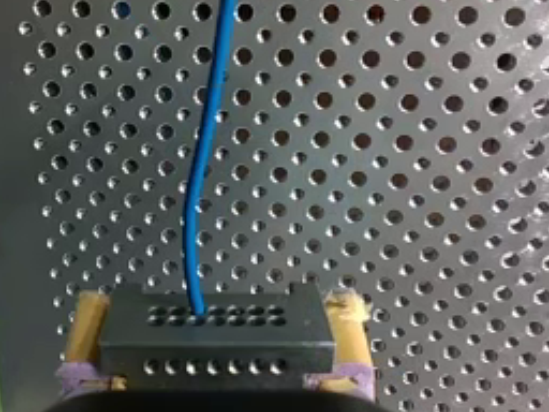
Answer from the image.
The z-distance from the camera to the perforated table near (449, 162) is 12.9 inches.
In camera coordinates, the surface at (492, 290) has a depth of 14.0 inches.
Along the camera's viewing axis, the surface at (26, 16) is 11.8 inches out.
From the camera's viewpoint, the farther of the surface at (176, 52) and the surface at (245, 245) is the surface at (245, 245).
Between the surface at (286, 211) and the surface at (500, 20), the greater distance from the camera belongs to the surface at (286, 211).
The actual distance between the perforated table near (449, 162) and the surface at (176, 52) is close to 5.6 inches.
